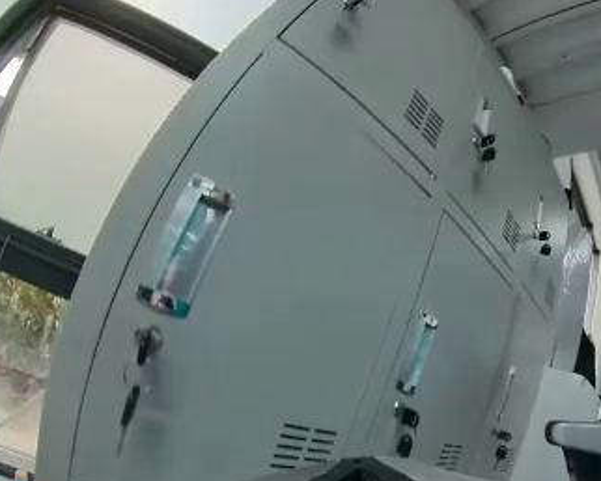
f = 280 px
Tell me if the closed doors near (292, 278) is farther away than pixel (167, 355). Yes.
